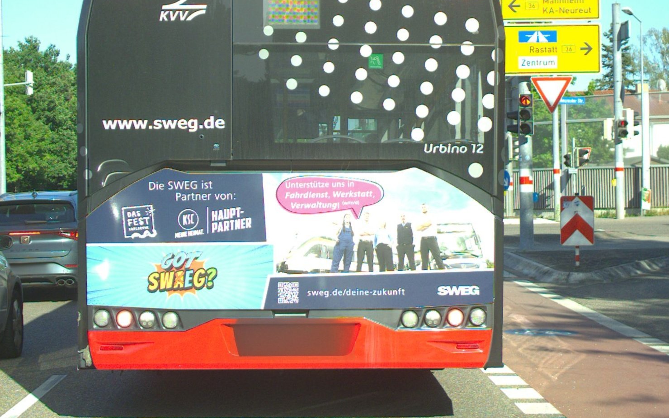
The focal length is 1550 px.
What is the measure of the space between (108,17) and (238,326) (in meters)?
1.96

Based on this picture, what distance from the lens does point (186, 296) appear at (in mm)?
9013

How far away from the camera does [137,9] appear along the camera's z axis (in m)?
9.01

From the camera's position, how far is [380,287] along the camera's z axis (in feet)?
29.8

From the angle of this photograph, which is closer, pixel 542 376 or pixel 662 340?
pixel 542 376

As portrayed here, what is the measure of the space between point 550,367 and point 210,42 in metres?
5.04

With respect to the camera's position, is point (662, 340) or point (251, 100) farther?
point (662, 340)

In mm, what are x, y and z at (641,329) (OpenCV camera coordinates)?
(3174, 1242, 16031)

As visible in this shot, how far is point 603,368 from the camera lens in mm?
12755

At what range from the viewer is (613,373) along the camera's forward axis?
12.4 meters

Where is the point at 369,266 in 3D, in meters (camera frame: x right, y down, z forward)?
(0.20, 0.34, 9.06)

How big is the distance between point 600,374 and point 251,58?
15.6 feet

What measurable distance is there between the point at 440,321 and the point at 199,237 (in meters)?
1.50

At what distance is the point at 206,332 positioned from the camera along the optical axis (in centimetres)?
908

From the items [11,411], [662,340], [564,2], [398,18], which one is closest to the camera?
[398,18]

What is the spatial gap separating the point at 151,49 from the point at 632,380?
492 cm

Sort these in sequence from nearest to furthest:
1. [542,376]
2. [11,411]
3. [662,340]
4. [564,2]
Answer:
[11,411]
[542,376]
[662,340]
[564,2]

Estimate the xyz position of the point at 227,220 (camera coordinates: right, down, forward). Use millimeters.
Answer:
(-627, 65, 9050)

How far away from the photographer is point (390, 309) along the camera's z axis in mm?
9047

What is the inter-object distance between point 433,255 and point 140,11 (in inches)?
87.8

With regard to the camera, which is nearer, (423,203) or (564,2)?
(423,203)

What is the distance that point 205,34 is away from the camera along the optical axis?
9.04 meters

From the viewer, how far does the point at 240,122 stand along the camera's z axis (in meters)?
9.05
